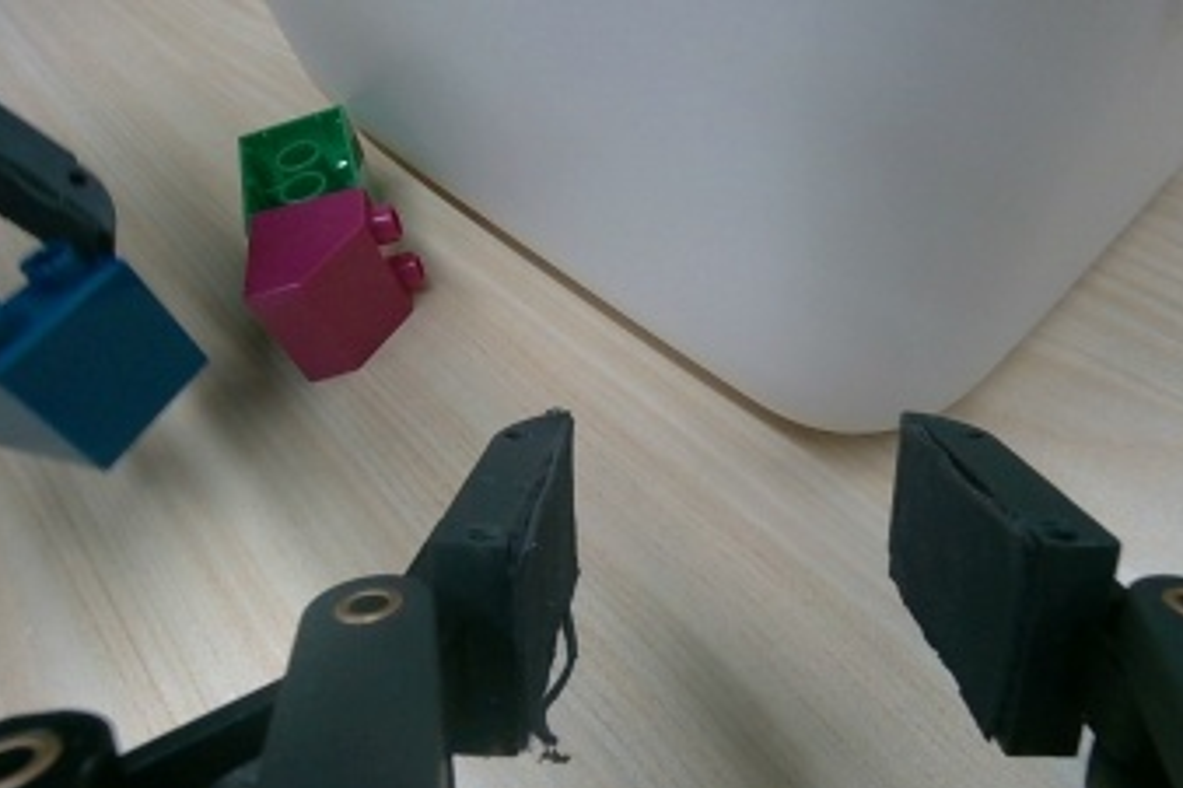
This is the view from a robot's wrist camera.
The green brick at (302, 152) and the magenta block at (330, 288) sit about 2.7 inches from each other.
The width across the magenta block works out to 1.6 inches.
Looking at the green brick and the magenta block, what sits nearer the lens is the magenta block.
